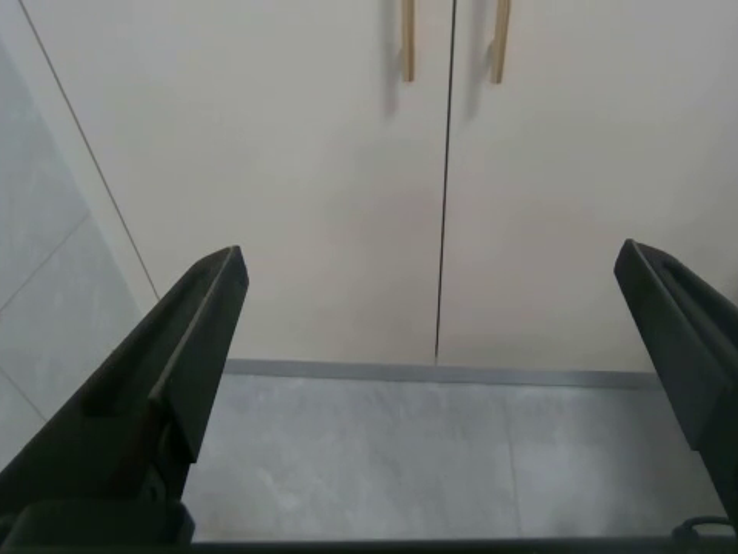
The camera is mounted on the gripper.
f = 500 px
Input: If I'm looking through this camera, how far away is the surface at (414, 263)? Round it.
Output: Looks like 63 centimetres.
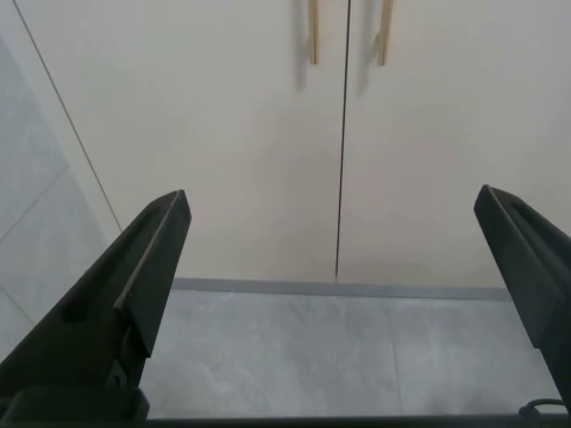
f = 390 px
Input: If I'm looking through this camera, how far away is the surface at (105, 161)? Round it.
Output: Looks like 62 centimetres.
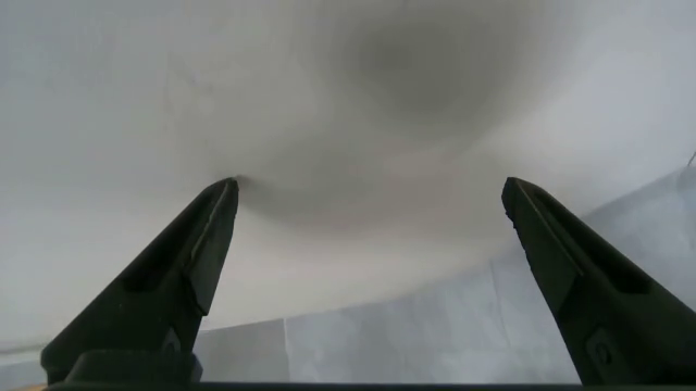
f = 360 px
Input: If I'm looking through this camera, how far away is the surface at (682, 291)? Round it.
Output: Looks like 49 centimetres.
